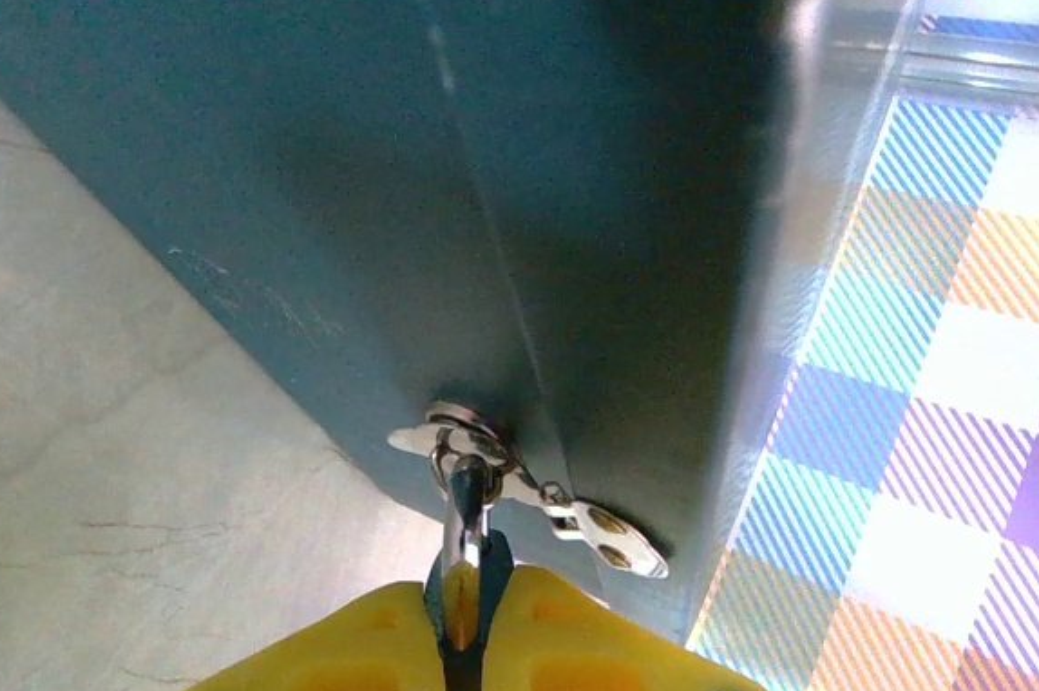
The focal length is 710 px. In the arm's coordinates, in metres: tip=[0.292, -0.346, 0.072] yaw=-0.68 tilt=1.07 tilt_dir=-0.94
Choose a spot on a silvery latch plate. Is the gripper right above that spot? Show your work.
Silvery latch plate: at (610, 538)
Spot straight below the gripper: (180, 480)
Gap right in the image: about 0.022 m
Gap up in the image: about 0.000 m
Image right, in the arm's axes = (cos(yaw), sin(yaw)) = (cos(-0.68), sin(-0.68)) = (0.778, -0.629)
Image up, in the arm's axes = (-sin(yaw), cos(yaw)) = (0.629, 0.778)
Move = gap right * image right + gap up * image up = 0.022 * (0.778, -0.629) + 0.000 * (0.629, 0.778) = (0.017, -0.014) m
Target = tip + move = (0.292, -0.346) + (0.017, -0.014) = (0.309, -0.360) m
Distance to move = sqrt(0.017^2 + (-0.014)^2) = 0.022 m
Lined up (within 0.02 m)? 0.022 >= 0.02, so no
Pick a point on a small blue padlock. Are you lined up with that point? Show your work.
Small blue padlock: at (469, 500)
Spot straight below the gripper: (180, 480)
Gap right in the image: about 0.007 m
Gap up in the image: about 0.015 m, ignoring height (the point only appears below the landing spot because of the viewpoint)
Image right, in the arm's axes = (cos(yaw), sin(yaw)) = (cos(-0.68), sin(-0.68)) = (0.778, -0.629)
Image up, in the arm's axes = (-sin(yaw), cos(yaw)) = (0.629, 0.778)
Move = gap right * image right + gap up * image up = 0.007 * (0.778, -0.629) + 0.015 * (0.629, 0.778) = (0.015, 0.007) m
Target = tip + move = (0.292, -0.346) + (0.015, 0.007) = (0.307, -0.339) m
Distance to move = sqrt(0.015^2 + 0.007^2) = 0.017 m
Lined up (within 0.02 m)? 0.017 < 0.02, so yes
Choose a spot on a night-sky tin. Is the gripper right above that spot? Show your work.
Night-sky tin: at (431, 134)
Spot straight below the gripper: (180, 480)
Gap right in the image: about -0.004 m
Gap up in the image: about 0.067 m
Image right, in the arm's axes = (cos(yaw), sin(yaw)) = (cos(-0.68), sin(-0.68)) = (0.778, -0.629)
Image up, in the arm's axes = (-sin(yaw), cos(yaw)) = (0.629, 0.778)
Move = gap right * image right + gap up * image up = -0.004 * (0.778, -0.629) + 0.067 * (0.629, 0.778) = (0.039, 0.055) m
Target = tip + move = (0.292, -0.346) + (0.039, 0.055) = (0.331, -0.291) m
Distance to move = sqrt(0.039^2 + 0.055^2) = 0.067 m
Lined up (within 0.02 m)? 0.067 >= 0.02, so no
